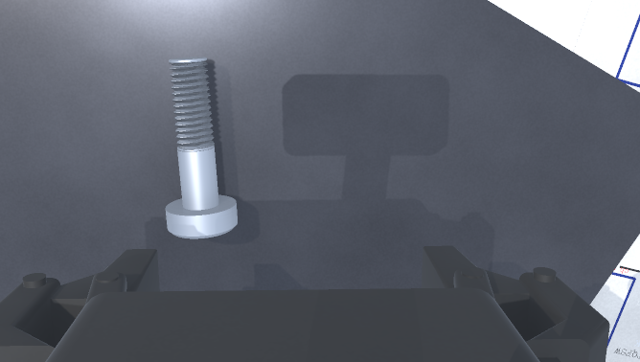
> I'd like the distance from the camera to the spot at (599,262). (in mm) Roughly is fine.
approximately 231mm
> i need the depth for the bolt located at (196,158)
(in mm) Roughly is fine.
approximately 191mm
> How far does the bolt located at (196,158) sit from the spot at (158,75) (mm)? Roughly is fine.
approximately 32mm
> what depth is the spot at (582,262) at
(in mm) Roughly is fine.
approximately 230mm
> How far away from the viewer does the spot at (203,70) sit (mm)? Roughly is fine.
approximately 189mm
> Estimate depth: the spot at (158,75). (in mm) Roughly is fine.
approximately 200mm
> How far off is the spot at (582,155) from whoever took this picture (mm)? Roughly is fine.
approximately 219mm
